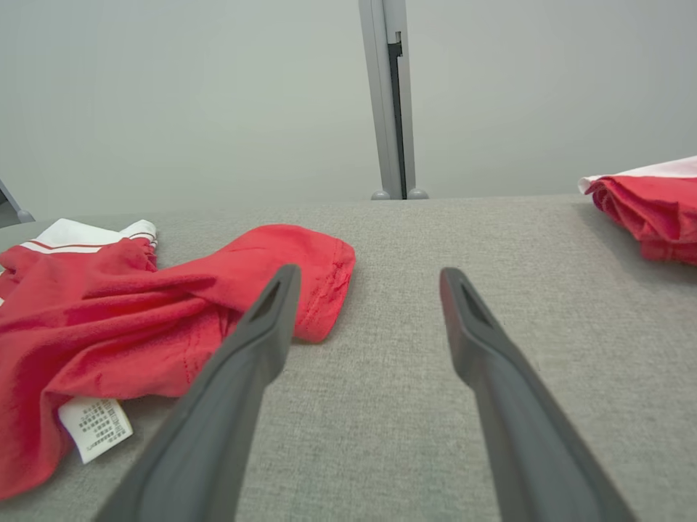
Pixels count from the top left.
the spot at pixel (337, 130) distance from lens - 60.8 centimetres
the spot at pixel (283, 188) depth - 70.1 centimetres
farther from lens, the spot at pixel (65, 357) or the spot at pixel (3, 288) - The spot at pixel (3, 288)
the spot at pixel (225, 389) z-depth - 6.7 centimetres
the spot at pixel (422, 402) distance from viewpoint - 16.6 centimetres
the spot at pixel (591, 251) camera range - 23.7 centimetres
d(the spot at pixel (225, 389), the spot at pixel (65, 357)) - 15.0 centimetres
